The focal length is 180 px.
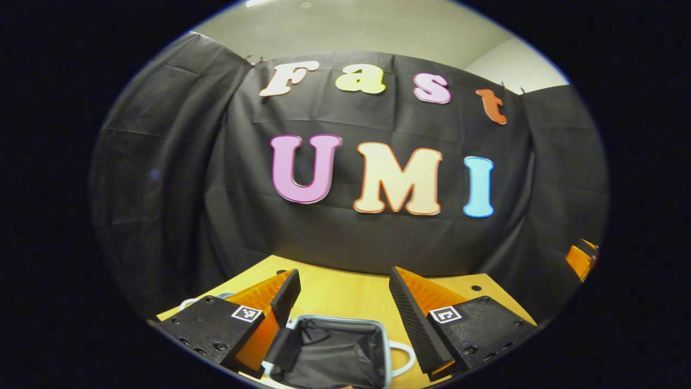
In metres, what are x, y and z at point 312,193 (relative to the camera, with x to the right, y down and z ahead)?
(-0.126, -0.005, 0.667)

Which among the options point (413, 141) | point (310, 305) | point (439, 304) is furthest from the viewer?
point (413, 141)

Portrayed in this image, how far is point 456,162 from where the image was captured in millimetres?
600

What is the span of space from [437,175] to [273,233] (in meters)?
0.744

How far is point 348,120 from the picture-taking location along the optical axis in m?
0.644

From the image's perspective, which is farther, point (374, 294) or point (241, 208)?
point (241, 208)

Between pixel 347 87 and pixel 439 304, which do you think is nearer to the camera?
pixel 439 304

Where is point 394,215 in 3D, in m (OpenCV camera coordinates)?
(0.183, 0.090, 0.633)

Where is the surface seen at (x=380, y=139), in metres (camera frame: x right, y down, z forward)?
(0.132, -0.237, 0.629)

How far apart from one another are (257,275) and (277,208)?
330 millimetres

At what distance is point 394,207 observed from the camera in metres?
0.633

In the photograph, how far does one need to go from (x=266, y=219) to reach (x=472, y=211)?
89.2 centimetres

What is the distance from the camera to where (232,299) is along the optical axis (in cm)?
7.1

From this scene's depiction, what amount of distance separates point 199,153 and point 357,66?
0.904m

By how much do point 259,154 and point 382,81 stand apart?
2.185 feet

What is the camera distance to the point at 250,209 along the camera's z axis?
0.741 meters

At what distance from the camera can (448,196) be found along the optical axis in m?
0.606

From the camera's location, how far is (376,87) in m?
0.638

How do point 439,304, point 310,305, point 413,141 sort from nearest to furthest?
point 439,304
point 310,305
point 413,141

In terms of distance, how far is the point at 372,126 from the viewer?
63.2 cm

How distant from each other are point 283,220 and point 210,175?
1.597ft

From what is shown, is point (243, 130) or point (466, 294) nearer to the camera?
point (466, 294)

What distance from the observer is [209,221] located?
0.704m
